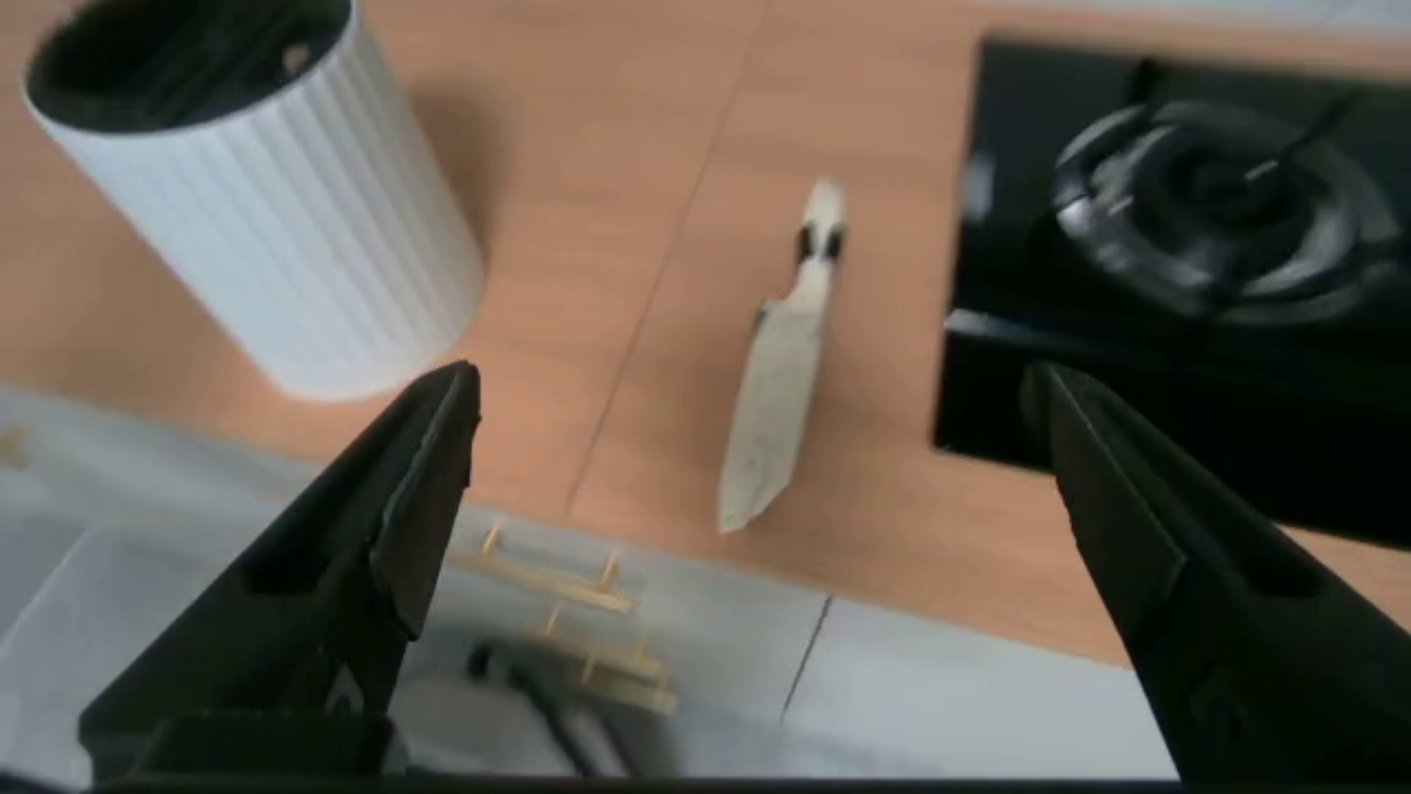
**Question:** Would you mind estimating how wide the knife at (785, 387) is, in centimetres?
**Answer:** Looks like 4.5 centimetres.

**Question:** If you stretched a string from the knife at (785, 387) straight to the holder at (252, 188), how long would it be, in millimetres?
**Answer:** Somewhere around 287 millimetres.

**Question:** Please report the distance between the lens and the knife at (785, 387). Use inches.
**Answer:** The knife at (785, 387) sits about 17.0 inches away.

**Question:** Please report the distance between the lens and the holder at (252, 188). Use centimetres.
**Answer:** Its depth is about 31.5 centimetres.

